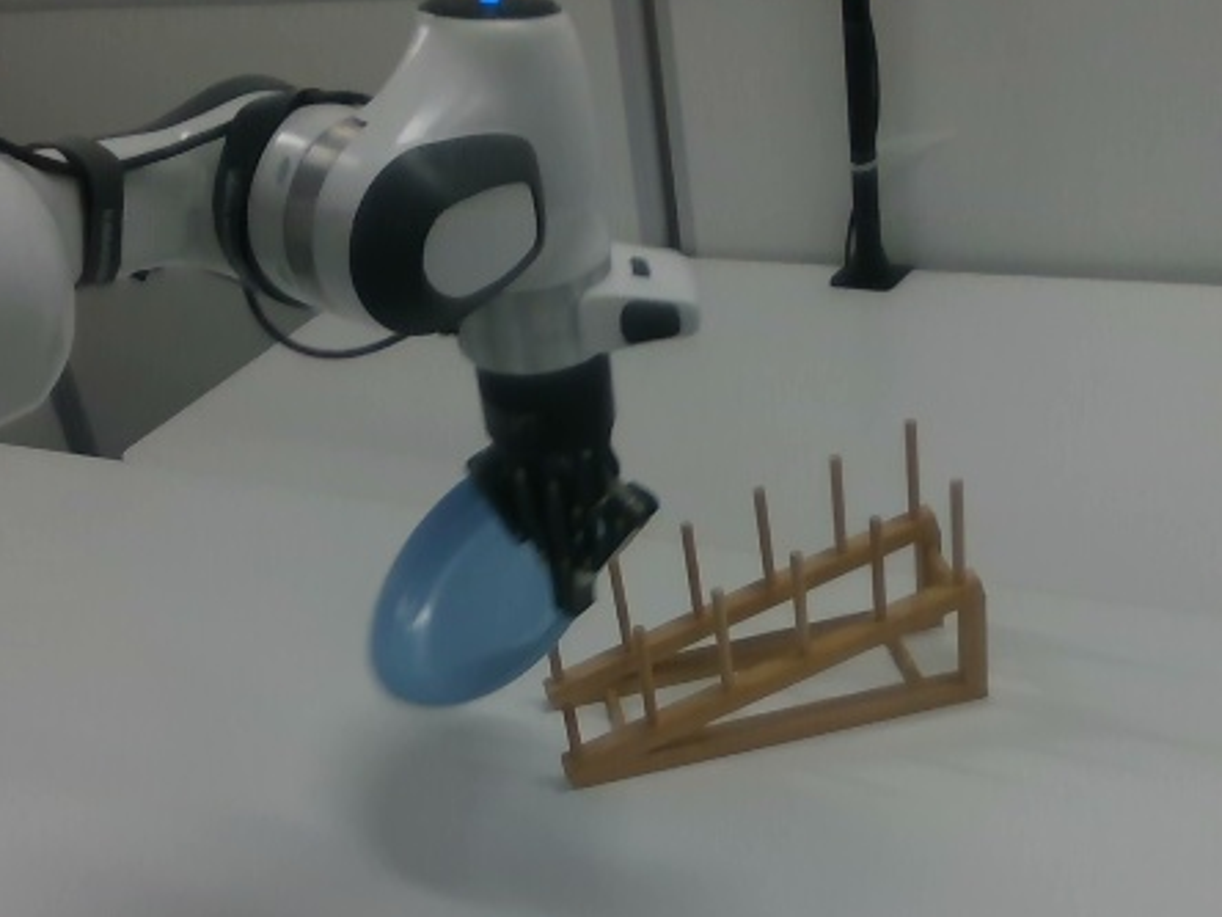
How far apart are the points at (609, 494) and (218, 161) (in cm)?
27.4
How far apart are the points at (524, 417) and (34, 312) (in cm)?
32.7
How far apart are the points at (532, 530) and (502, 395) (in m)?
0.12
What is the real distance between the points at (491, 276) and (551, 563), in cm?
24.4
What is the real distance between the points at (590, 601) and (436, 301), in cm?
27.5
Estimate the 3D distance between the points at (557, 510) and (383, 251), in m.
0.24
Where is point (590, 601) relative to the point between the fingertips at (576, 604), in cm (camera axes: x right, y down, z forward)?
0.9, -0.1, -1.6
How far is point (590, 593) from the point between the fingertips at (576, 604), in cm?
2.2
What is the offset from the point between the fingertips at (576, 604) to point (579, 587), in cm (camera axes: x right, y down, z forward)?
0.2, -1.0, -2.1
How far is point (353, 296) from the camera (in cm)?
76.0
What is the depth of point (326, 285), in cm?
76.8
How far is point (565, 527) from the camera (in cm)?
95.2
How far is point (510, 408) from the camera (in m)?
0.90
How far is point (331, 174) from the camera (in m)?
0.75
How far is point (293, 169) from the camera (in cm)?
76.4
